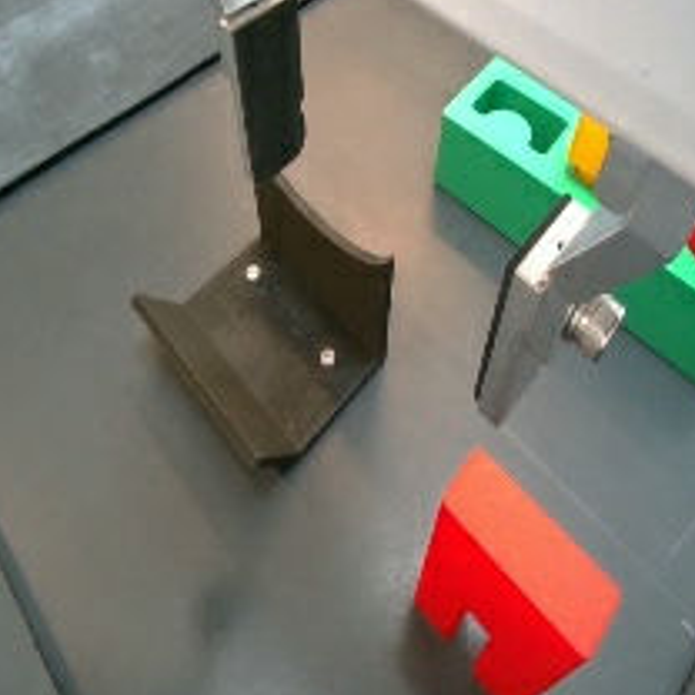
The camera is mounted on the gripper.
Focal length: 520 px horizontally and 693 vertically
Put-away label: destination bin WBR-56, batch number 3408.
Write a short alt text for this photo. Gripper fingers above a grey work surface with a dark cradle and red and green blocks.
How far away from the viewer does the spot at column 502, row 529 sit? 190 mm
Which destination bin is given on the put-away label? The destination bin is WBR-56.
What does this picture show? A robot gripper's two metal fingers reach over a grey surface holding a dark bracket-like cradle fastened with two screws, a red block with a notch, and a green block with a cut-out recess.
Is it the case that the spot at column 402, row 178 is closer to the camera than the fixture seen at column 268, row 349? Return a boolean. false
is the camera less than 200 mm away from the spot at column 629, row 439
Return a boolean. false
